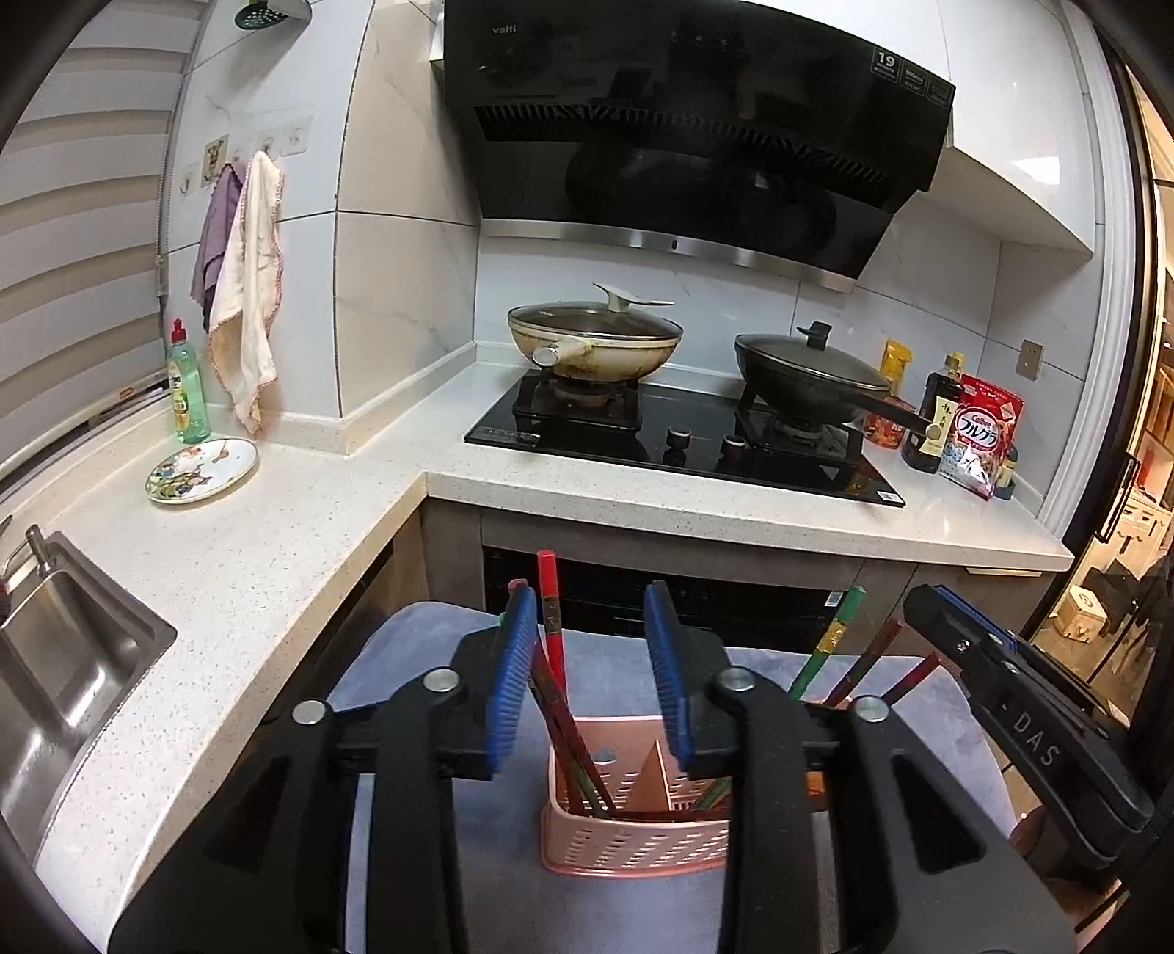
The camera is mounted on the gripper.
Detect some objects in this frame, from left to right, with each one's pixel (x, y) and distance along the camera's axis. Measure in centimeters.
1. white towel: [247, 300], 46.4 cm
2. chopstick: [549, 591], 19.1 cm
3. chopstick: [549, 698], 17.9 cm
4. chopstick: [579, 787], 20.3 cm
5. black gas stove: [585, 445], 70.2 cm
6. pink plastic basket: [634, 761], 23.2 cm
7. black frying pan: [773, 366], 70.2 cm
8. chopstick: [828, 642], 20.2 cm
9. chopstick: [890, 629], 17.6 cm
10. chopstick: [932, 661], 14.8 cm
11. dark sauce bottle: [943, 393], 73.4 cm

